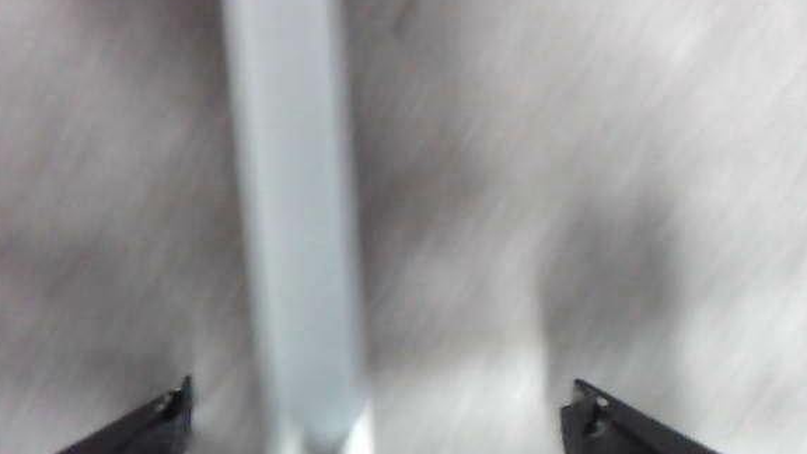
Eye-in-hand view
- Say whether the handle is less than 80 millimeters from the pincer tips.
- yes
